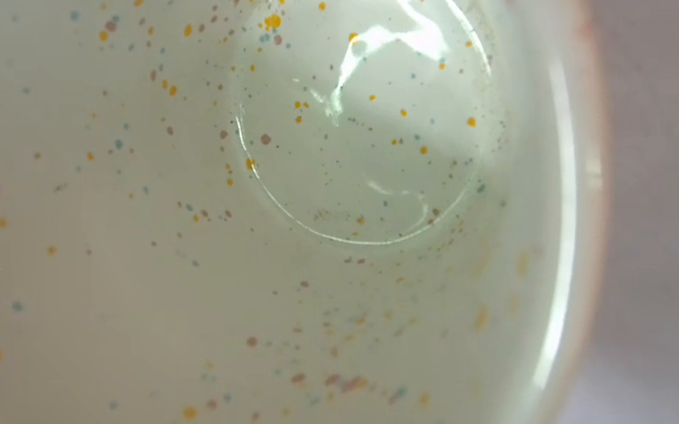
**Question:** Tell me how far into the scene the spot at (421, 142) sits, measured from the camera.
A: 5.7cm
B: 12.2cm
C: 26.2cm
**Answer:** B

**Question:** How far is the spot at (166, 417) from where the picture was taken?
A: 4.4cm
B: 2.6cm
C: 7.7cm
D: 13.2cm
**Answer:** C

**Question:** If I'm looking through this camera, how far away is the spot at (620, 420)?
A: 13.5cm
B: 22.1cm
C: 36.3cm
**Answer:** A

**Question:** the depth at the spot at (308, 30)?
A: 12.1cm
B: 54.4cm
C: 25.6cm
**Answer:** A

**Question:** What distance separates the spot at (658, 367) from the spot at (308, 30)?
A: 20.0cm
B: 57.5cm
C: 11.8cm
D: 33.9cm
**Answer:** C

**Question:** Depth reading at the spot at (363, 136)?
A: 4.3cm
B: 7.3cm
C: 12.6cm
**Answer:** C

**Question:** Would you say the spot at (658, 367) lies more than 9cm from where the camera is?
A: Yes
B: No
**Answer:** A

